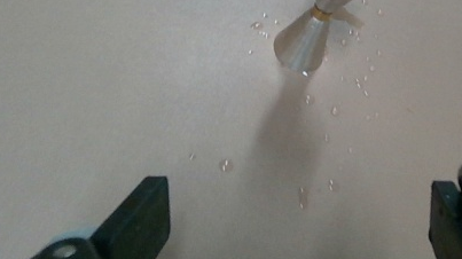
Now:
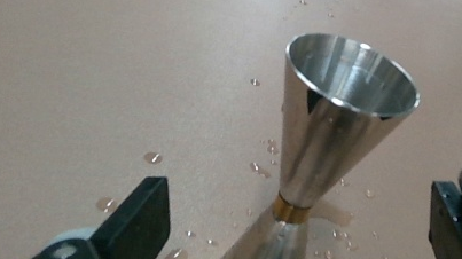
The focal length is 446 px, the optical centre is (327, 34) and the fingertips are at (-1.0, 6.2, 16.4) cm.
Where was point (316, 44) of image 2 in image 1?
out of view
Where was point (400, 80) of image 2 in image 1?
out of view
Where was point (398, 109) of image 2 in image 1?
out of view
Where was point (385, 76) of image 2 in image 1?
out of view
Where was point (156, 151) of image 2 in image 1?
out of view
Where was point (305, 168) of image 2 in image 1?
out of view
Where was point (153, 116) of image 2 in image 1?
out of view
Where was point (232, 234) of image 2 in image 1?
[288, 20]
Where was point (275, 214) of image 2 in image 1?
[311, 14]
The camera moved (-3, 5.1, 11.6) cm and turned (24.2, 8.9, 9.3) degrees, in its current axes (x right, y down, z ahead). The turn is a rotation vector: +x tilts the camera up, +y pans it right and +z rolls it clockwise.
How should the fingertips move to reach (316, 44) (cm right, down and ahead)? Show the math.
Same point in image 1: out of view, so can't triangulate
Depth by eye: about 16.3 cm
Right of the camera = (x - centre x) * depth / focal length = (316 - 327) * 16.3 / 446 = -0.4 cm
Down from the camera = (y - centre y) * depth / focal length = (44 - 34) * 16.3 / 446 = 0.4 cm
From the fingertips = (right, down, depth) - fingertips = (-0.4, 0.4, 16.3) - (-1.0, 6.2, 16.4) = (0.6, -5.8, -0.1) cm
Between the fingers? no
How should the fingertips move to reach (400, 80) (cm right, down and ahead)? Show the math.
Same point in image 1: out of view, so can't triangulate
Depth by eye: about 16.0 cm
Right of the camera = (x - centre x) * depth / focal length = (400 - 327) * 16.0 / 446 = 2.6 cm
Down from the camera = (y - centre y) * depth / focal length = (80 - 34) * 16.0 / 446 = 1.7 cm
From the fingertips = (right, down, depth) - fingertips = (2.6, 1.7, 16.0) - (-1.0, 6.2, 16.4) = (3.6, -4.5, -0.4) cm
Between the fingers? no
